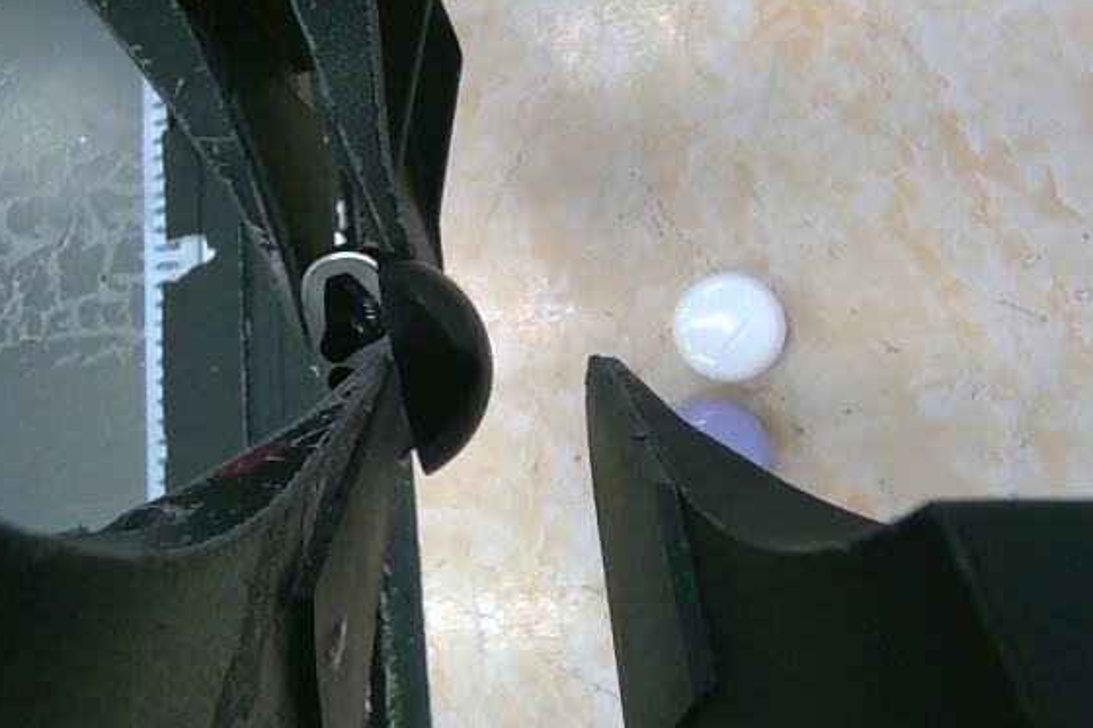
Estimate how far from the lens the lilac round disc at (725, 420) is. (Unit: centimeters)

33.5 centimeters.

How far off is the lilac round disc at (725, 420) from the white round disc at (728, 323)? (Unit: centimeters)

4.3 centimeters.

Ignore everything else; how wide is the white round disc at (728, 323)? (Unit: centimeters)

4.8 centimeters.

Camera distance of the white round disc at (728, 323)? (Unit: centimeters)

33.6 centimeters.

